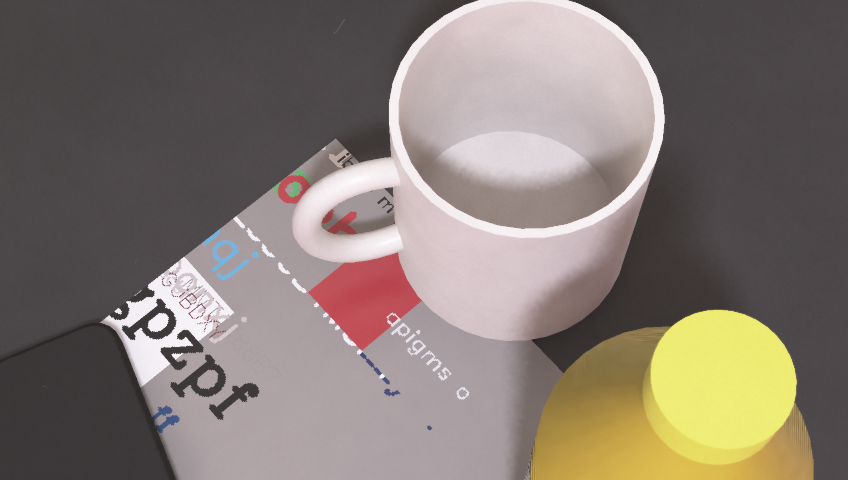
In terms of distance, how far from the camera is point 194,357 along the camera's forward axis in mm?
527

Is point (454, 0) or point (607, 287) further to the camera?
point (454, 0)

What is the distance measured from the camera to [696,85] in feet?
1.87

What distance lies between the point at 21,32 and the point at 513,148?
0.20 meters

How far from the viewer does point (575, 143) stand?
54.8 cm

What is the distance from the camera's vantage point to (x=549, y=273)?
46.9 cm

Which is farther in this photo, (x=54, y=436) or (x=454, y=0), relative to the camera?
(x=454, y=0)

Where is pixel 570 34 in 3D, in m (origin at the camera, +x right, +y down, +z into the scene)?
(0.049, -0.069, 0.485)

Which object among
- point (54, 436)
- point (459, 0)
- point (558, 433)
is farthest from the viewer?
point (459, 0)

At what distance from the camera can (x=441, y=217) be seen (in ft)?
1.47

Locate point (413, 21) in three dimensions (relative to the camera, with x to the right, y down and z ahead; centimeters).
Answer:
(-0.4, -8.8, 58.3)

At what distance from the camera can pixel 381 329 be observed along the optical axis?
53.1cm

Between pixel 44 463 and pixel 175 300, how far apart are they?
0.08m

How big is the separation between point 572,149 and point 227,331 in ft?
0.49

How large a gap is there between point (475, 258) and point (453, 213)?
2.6 cm

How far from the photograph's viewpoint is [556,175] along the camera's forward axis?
1.805ft

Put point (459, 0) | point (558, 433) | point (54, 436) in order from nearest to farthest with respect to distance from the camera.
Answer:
1. point (558, 433)
2. point (54, 436)
3. point (459, 0)

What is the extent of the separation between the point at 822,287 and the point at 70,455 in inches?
11.03

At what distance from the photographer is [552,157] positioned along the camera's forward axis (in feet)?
1.81

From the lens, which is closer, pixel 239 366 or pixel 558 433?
pixel 558 433

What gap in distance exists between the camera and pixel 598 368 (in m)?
0.35

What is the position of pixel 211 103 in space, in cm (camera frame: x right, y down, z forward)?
(-8.4, -5.4, 56.8)

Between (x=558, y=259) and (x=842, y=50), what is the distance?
0.19 meters
